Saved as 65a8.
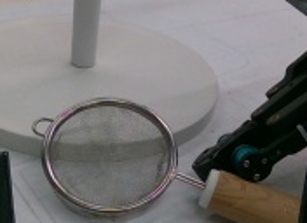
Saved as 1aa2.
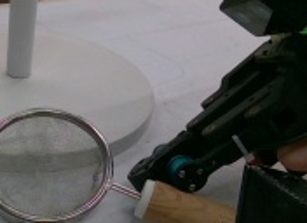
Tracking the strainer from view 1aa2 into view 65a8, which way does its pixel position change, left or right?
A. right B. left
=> A.
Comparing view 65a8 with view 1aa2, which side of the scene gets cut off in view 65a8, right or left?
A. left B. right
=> B.
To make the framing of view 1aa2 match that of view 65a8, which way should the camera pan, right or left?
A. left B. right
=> A.
